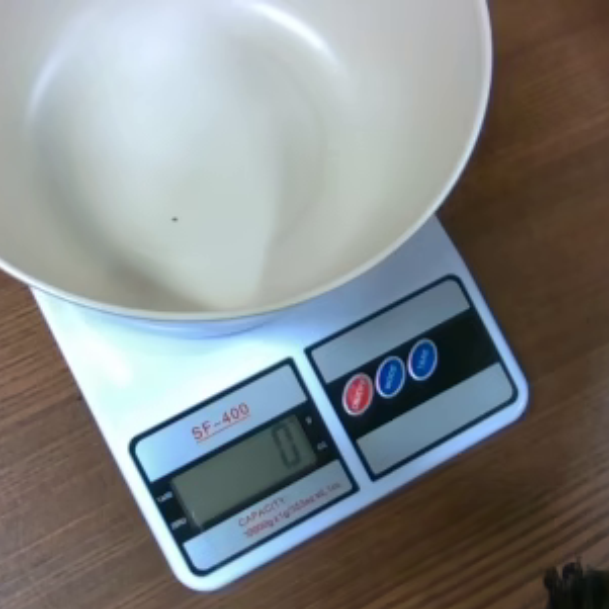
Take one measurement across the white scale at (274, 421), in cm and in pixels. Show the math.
Physical size ≈ 15.0 cm
Opposite edges: (111, 449), (464, 267)
Size in pixels = √((464 − 111)² + (449 − 267)²) = 397 px
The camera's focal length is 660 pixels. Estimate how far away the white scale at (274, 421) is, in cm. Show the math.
Depth = focal length × physical size / size in pixels = 660 × 15.0 / 397 = 24.9 cm
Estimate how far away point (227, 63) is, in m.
0.245
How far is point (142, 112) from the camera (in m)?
0.239
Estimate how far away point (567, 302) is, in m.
0.280
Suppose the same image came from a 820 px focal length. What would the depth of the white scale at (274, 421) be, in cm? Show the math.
Depth = focal length × physical size / size in pixels = 820 × 15.0 / 397 = 31.0 cm
